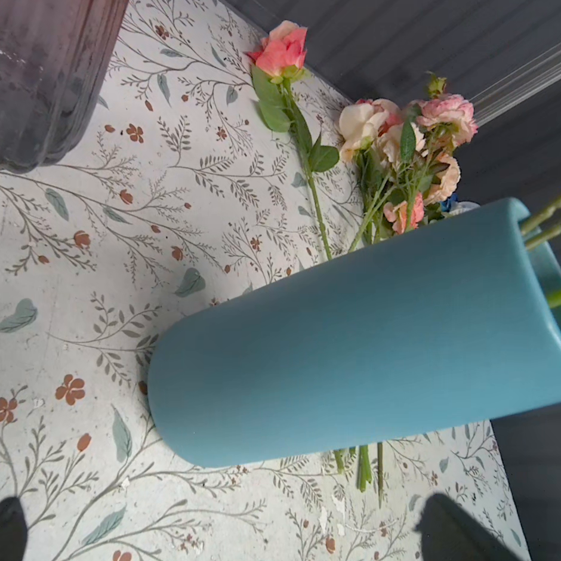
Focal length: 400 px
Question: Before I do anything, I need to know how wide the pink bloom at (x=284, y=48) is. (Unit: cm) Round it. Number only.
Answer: 6

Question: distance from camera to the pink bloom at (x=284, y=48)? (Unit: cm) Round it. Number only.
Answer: 46

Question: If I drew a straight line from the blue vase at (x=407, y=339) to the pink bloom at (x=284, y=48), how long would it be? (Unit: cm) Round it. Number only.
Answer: 42

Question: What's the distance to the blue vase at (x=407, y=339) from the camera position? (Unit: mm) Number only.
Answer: 144

